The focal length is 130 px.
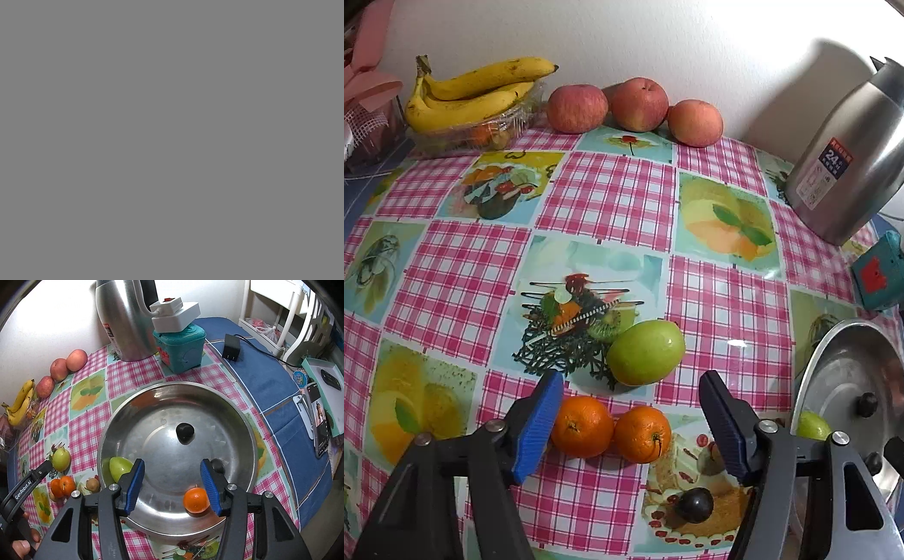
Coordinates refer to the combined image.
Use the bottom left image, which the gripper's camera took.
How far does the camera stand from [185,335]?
17.8 cm

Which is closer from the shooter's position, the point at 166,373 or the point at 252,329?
the point at 166,373

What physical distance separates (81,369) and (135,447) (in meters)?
0.331

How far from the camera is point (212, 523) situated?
0.135 metres

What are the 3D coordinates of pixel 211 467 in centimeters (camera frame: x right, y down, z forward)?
(3.2, 3.2, 10.0)

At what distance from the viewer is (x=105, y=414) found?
9.50 inches

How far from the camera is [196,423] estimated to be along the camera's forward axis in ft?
0.707

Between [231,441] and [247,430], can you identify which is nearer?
[247,430]

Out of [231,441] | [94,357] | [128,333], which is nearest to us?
[231,441]

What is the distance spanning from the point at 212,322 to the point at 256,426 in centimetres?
39.1

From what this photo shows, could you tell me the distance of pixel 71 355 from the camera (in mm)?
266

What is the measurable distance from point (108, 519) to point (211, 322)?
0.538m

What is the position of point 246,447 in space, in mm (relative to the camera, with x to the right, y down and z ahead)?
(110, 28, 171)

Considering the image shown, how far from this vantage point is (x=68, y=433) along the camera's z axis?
23.7 cm

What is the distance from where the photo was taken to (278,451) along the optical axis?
0.587 ft

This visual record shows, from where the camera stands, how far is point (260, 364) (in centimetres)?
25.1

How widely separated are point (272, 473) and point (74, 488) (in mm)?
362
